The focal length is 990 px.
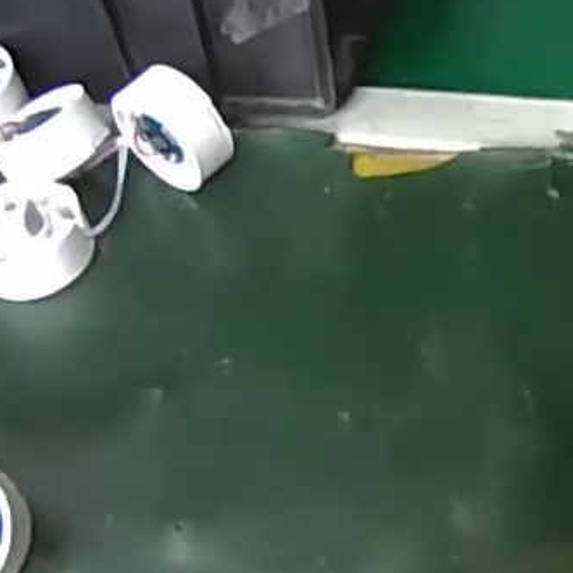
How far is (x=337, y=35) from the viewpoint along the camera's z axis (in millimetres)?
535

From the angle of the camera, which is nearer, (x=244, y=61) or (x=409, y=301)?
(x=409, y=301)

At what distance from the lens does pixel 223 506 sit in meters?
0.382

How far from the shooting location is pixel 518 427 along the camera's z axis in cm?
38.4

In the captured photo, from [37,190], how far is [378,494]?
8.58 inches

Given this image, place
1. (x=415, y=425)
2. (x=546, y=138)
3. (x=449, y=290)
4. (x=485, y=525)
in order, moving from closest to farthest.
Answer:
(x=485, y=525) → (x=415, y=425) → (x=449, y=290) → (x=546, y=138)

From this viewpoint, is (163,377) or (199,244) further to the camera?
(199,244)

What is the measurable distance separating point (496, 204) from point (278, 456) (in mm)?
160

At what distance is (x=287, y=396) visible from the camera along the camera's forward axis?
0.414 metres

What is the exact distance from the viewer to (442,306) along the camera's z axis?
17.07 inches

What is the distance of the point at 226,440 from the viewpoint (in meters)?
0.403

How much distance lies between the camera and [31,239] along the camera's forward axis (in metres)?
0.462

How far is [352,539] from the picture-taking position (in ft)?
1.186

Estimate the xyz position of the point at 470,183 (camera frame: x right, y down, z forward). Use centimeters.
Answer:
(8.8, -4.9, 46.8)

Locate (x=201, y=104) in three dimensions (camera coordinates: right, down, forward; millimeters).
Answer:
(-38, -83, 466)

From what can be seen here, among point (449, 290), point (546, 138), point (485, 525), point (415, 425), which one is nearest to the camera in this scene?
point (485, 525)

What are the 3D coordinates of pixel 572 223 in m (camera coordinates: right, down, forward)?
(0.131, -0.029, 0.447)

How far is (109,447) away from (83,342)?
0.068 metres

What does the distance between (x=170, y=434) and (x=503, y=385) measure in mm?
137

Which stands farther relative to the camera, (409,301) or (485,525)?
(409,301)

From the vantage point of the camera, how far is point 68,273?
1.514 ft

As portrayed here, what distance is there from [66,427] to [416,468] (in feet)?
0.472

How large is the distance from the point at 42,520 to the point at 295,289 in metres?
0.148
